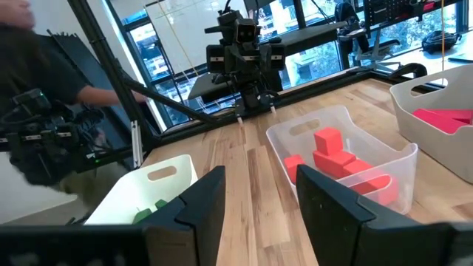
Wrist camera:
Q1. State whether the red block at (444, 123) appears left or right of the gripper.
A1. Right.

Q2. How far ahead of the fingertips, along the approach axis, is the red block at (444, 123)? Answer in centimeters.
A2. About 22.4 centimetres.

